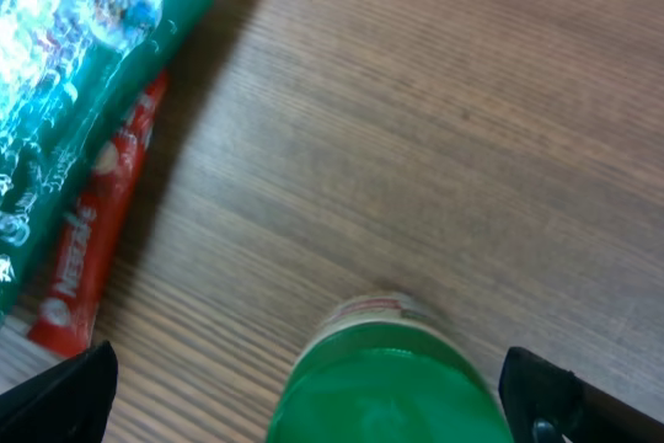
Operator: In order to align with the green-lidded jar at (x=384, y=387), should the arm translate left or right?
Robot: right
